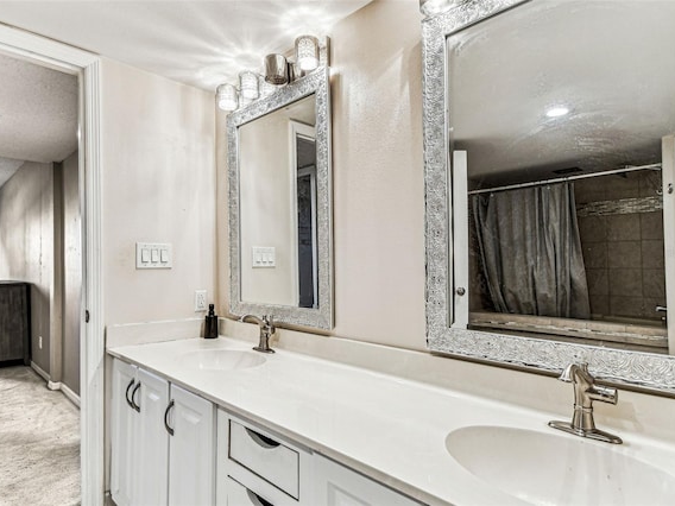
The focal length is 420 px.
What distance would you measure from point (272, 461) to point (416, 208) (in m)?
0.84

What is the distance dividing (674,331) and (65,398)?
420 centimetres

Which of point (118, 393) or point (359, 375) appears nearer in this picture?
point (359, 375)

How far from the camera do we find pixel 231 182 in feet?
6.96

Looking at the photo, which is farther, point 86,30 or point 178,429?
point 86,30

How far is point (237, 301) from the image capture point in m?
2.07

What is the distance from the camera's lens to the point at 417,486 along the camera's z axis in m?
0.72

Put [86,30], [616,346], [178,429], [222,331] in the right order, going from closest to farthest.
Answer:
1. [616,346]
2. [178,429]
3. [86,30]
4. [222,331]

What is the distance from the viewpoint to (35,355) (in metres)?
4.48

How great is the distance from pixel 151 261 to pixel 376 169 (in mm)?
1188

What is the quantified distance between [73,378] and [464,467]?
3727 mm

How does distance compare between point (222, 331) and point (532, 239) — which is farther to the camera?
point (222, 331)

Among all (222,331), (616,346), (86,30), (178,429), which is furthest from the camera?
(222,331)

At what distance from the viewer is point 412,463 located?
31.1 inches

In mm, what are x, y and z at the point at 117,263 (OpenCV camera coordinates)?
(-998, 46, 1884)

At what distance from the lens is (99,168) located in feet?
6.03

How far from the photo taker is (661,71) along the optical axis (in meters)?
0.95

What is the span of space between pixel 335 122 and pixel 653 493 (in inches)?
54.9

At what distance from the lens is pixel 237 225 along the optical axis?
2094 mm

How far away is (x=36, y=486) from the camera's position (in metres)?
2.19

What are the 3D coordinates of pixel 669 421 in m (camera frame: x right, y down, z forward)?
(0.70, 0.36, 0.91)

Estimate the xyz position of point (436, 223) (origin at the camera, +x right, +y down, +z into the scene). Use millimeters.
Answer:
(298, -88, 1278)

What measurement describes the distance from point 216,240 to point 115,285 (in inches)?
21.9
